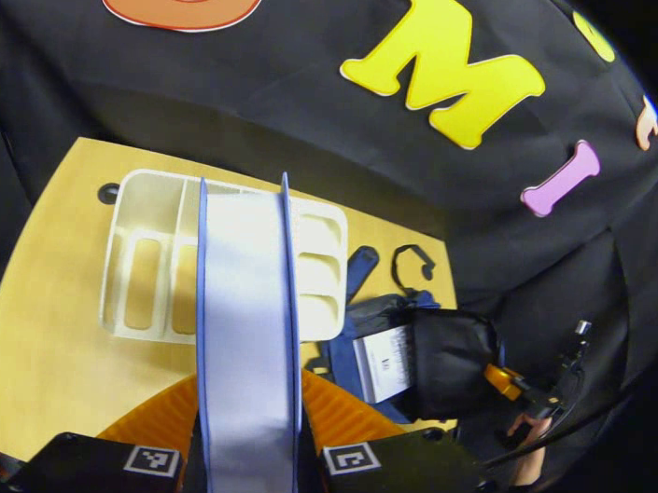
depth reading for the book located at (x=247, y=347) ... 10.3 centimetres
the schoolbag located at (x=423, y=356) depth value ... 53.5 centimetres
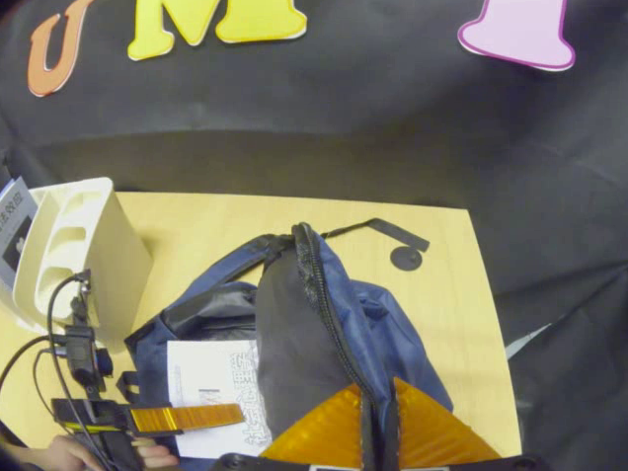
depth reading for the schoolbag located at (x=364, y=335) ... 13.5 centimetres
point (x=455, y=228) depth value ... 59.3 centimetres
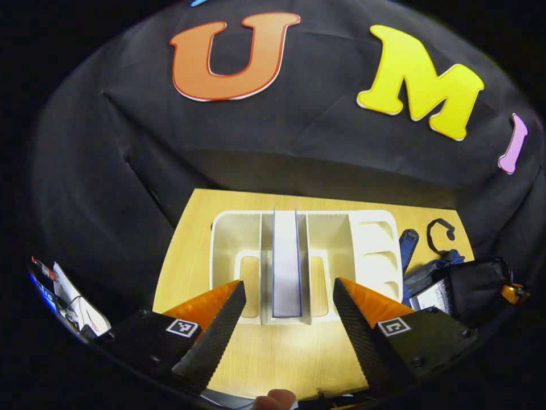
depth reading for the bookshelf located at (x=362, y=239) ... 28.3 centimetres
point (x=159, y=118) depth value ... 35.8 centimetres
